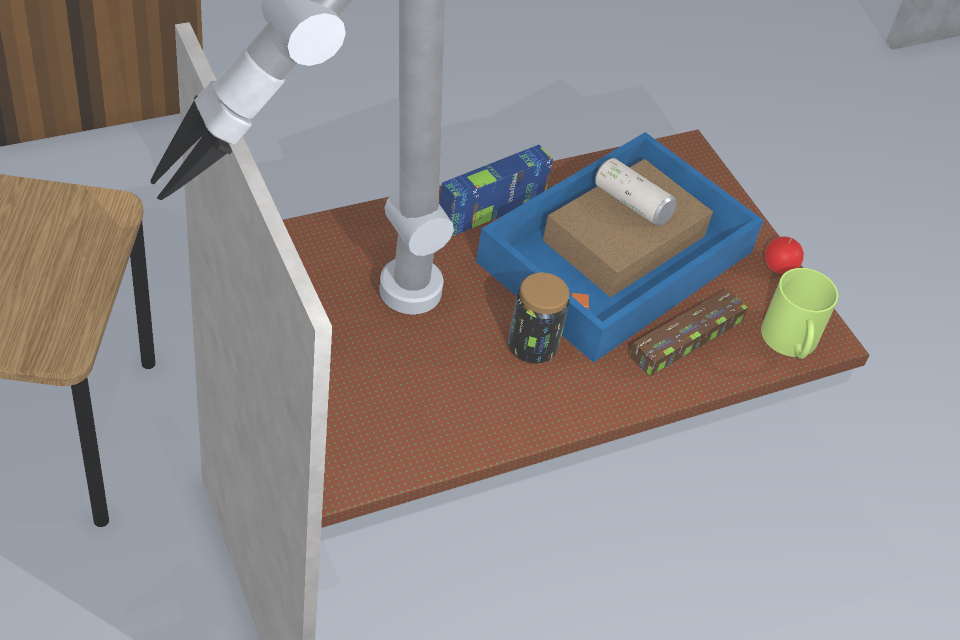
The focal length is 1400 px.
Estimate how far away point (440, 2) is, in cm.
170.9
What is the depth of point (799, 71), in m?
3.74
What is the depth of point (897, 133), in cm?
361.2
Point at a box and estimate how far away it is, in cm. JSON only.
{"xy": [623, 233], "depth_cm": 220.0}
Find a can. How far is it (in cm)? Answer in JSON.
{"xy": [635, 191], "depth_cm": 220.8}
